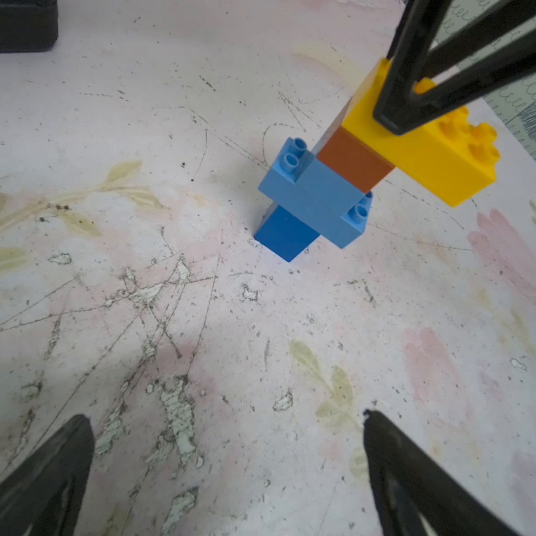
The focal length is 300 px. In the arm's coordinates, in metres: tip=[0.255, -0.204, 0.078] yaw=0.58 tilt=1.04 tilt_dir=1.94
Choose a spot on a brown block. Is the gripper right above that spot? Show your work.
Brown block: at (352, 160)
Going straight down, the gripper lands at: (184, 437)
Offset right in the image ~ 0.054 m
Offset up in the image ~ 0.107 m
Image right, in the arm's axes = (cos(yaw), sin(yaw)) = (cos(0.58), sin(0.58)) = (0.836, 0.548)
Image up, in the arm's axes = (-sin(yaw), cos(yaw)) = (-0.548, 0.836)
Move = offset right * image right + offset up * image up = 0.054 * (0.836, 0.548) + 0.107 * (-0.548, 0.836) = (-0.013, 0.119) m
Goal = tip + move = (0.255, -0.204) + (-0.013, 0.119) = (0.242, -0.085) m
Distance to move = sqrt((-0.013)**2 + 0.119**2) = 0.120 m
Lined up (within 0.02 m)? 0.120 >= 0.02, so no
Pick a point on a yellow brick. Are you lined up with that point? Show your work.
Yellow brick: at (421, 153)
Going straight down, the gripper lands at: (184, 437)
Offset right in the image ~ 0.072 m
Offset up in the image ~ 0.097 m
Image right, in the arm's axes = (cos(yaw), sin(yaw)) = (cos(0.58), sin(0.58)) = (0.836, 0.548)
Image up, in the arm's axes = (-sin(yaw), cos(yaw)) = (-0.548, 0.836)
Move = offset right * image right + offset up * image up = 0.072 * (0.836, 0.548) + 0.097 * (-0.548, 0.836) = (0.007, 0.121) m
Goal = tip + move = (0.255, -0.204) + (0.007, 0.121) = (0.262, -0.083) m
Distance to move = sqrt(0.007**2 + 0.121**2) = 0.121 m
Lined up (within 0.02 m)? 0.121 >= 0.02, so no
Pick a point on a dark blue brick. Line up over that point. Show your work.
Dark blue brick: at (285, 235)
Going straight down, the gripper lands at: (184, 437)
Offset right in the image ~ 0.055 m
Offset up in the image ~ 0.111 m
Image right, in the arm's axes = (cos(yaw), sin(yaw)) = (cos(0.58), sin(0.58)) = (0.836, 0.548)
Image up, in the arm's axes = (-sin(yaw), cos(yaw)) = (-0.548, 0.836)
Move = offset right * image right + offset up * image up = 0.055 * (0.836, 0.548) + 0.111 * (-0.548, 0.836) = (-0.015, 0.123) m
Goal = tip + move = (0.255, -0.204) + (-0.015, 0.123) = (0.240, -0.081) m
Distance to move = sqrt((-0.015)**2 + 0.123**2) = 0.124 m
Lined up already (within 0.02 m)? 0.124 >= 0.02, so no
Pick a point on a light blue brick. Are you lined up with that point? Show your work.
Light blue brick: at (315, 194)
Going straight down, the gripper lands at: (184, 437)
Offset right in the image ~ 0.050 m
Offset up in the image ~ 0.107 m
Image right, in the arm's axes = (cos(yaw), sin(yaw)) = (cos(0.58), sin(0.58)) = (0.836, 0.548)
Image up, in the arm's axes = (-sin(yaw), cos(yaw)) = (-0.548, 0.836)
Move = offset right * image right + offset up * image up = 0.050 * (0.836, 0.548) + 0.107 * (-0.548, 0.836) = (-0.017, 0.117) m
Goal = tip + move = (0.255, -0.204) + (-0.017, 0.117) = (0.238, -0.087) m
Distance to move = sqrt((-0.017)**2 + 0.117**2) = 0.118 m
Lined up (within 0.02 m)? 0.118 >= 0.02, so no
